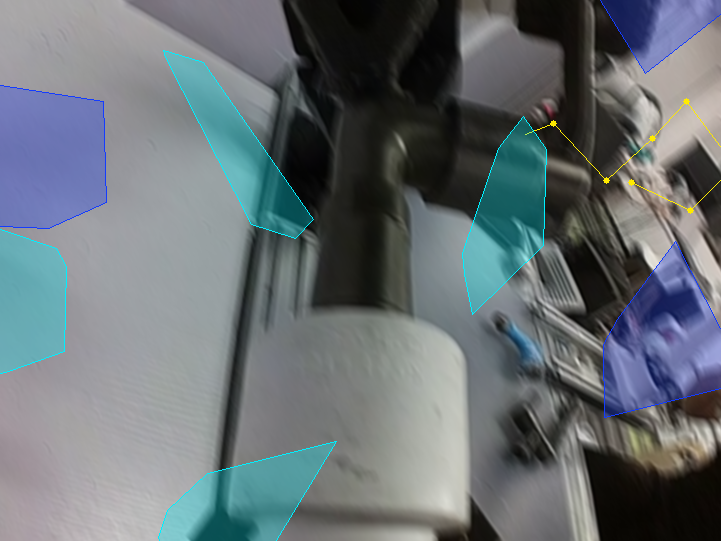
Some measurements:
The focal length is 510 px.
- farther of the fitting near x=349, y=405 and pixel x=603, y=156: pixel x=603, y=156
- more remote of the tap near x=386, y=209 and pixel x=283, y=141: pixel x=283, y=141
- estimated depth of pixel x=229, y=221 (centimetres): 51.2
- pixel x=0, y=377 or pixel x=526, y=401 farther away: pixel x=526, y=401
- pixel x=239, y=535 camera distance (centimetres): 8.0
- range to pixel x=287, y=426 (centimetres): 6.4
